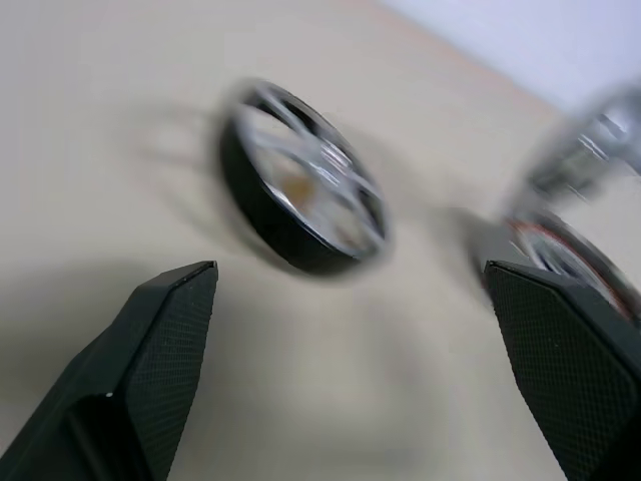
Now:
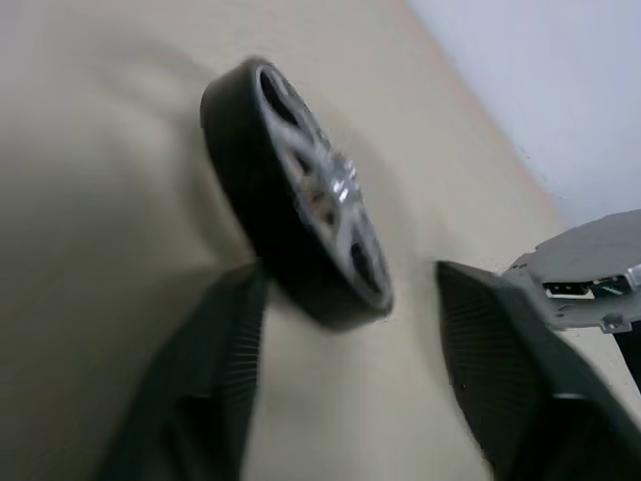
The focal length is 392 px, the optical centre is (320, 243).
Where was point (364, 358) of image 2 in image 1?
[389, 284]
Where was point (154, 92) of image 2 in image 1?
[176, 136]
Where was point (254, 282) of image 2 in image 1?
on the gripper
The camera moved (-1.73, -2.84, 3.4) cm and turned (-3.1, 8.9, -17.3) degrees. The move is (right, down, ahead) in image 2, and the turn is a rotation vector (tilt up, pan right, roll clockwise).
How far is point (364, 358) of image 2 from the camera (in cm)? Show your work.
Same point in image 1: (389, 284)
Lens distortion: small
With the camera's turn undone = (389, 284) rotated by (3.1, -8.9, 17.3) degrees = (316, 272)
Disparity in y = 272 - 358 = -86 px
Pixels from centre = 272 - 243 = 29 px
Depth = (focal length * move down - pixels from centre * move ahead) / disparity = (392 * (-2.84) - 29 * 3.4) / (-86) = (-1113.28 - 98.6) / (-86) = -1211.88 / (-86) = 14.1 cm
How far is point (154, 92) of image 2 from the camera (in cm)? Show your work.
Same point in image 1: (176, 136)
Lens distortion: small
With the camera's turn undone = (176, 136) rotated by (3.1, -8.9, 17.3) degrees = (146, 54)
Disparity in y = 54 - 92 = -38 px
Pixels from centre = 54 - 243 = -189 px
Depth = (focal length * move down - pixels from centre * move ahead) / disparity = (392 * (-2.84) - (-189) * 3.4) / (-38) = (-1113.28 - (-642.6)) / (-38) = -470.68 / (-38) = 12.4 cm
